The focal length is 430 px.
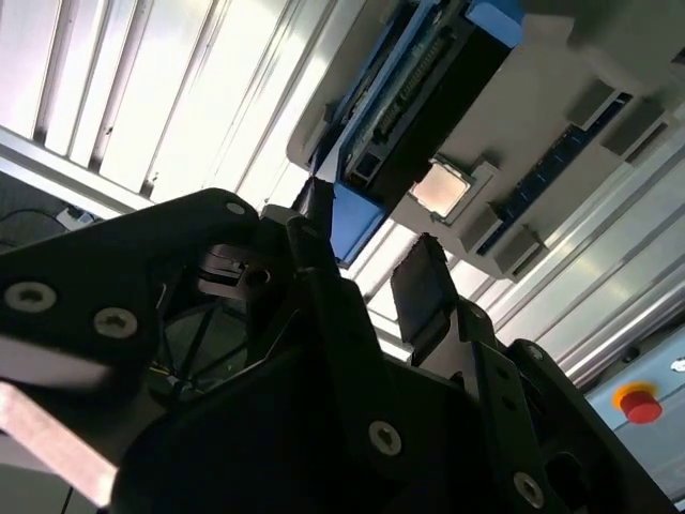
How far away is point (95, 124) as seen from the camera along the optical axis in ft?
0.99

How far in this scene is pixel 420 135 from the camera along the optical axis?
0.470ft

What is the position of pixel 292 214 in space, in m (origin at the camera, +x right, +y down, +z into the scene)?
(-0.014, -0.012, 0.123)

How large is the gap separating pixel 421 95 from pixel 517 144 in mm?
183

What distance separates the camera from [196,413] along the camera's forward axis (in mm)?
62

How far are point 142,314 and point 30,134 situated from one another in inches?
12.56

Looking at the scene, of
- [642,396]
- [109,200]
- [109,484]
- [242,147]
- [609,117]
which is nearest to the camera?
[109,484]

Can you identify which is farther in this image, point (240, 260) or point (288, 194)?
point (288, 194)

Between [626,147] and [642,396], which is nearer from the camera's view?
[626,147]

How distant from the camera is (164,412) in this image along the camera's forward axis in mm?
65

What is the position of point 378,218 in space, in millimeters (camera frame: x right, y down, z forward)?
(14, -13, 156)

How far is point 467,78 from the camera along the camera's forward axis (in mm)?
134

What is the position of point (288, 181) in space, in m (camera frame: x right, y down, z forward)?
(-0.039, -0.055, 0.321)

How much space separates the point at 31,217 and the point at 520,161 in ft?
4.75

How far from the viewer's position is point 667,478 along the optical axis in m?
0.46

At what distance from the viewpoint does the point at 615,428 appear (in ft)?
1.35

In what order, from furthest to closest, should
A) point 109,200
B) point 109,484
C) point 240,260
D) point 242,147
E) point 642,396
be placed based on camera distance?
1. point 642,396
2. point 109,200
3. point 242,147
4. point 240,260
5. point 109,484

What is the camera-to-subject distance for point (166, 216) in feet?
0.30

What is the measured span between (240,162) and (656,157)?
30.3cm

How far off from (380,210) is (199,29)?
0.656ft

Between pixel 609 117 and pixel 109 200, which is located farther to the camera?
pixel 109 200

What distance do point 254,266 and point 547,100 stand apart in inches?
10.02

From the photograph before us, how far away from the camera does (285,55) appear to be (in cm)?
27.5
